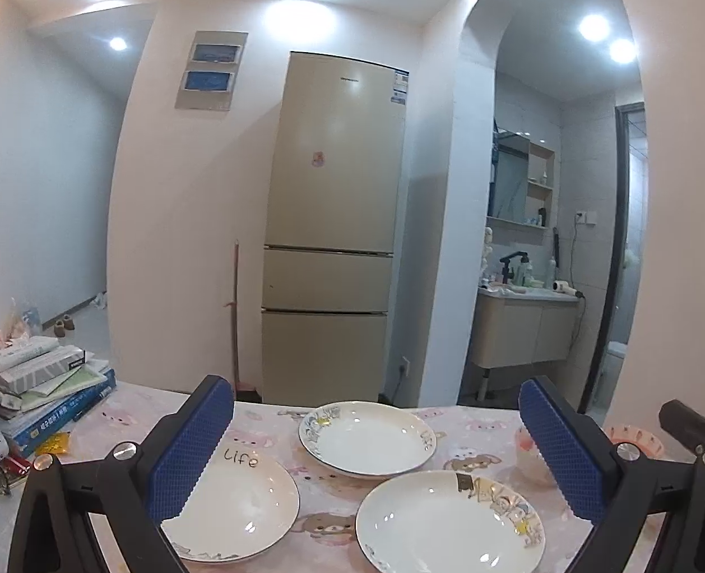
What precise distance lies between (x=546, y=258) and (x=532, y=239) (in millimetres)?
201

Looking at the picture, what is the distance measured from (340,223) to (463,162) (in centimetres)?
67.7

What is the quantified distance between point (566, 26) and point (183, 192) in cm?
229.9

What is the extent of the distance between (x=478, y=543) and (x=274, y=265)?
1.160 metres

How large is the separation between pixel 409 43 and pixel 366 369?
1.891m

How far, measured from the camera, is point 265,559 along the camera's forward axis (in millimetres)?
252

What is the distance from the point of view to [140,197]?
5.055ft

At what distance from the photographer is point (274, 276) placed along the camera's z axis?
1303mm

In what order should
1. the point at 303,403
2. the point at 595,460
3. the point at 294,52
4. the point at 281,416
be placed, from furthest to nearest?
the point at 303,403
the point at 294,52
the point at 281,416
the point at 595,460

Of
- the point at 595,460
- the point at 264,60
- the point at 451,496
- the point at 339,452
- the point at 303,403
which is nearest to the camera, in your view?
the point at 595,460

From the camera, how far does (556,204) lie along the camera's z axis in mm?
2148

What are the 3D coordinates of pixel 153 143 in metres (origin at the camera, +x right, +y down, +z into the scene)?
(-1.080, -0.746, 1.506)

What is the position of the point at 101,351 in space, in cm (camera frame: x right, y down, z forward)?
(-194.7, 51.2, 211.2)

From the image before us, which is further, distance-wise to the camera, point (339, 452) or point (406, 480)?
point (339, 452)

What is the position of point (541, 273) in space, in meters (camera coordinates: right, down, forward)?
(1.341, -0.088, 2.191)

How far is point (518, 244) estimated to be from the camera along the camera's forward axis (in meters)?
2.128

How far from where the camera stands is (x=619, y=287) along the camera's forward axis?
177.0cm

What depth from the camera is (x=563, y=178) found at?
2.114 metres

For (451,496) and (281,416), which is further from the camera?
(281,416)

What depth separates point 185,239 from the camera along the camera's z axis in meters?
1.636

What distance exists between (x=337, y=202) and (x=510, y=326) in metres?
1.121

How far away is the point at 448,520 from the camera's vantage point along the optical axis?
32.0 centimetres

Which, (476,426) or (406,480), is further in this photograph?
(476,426)
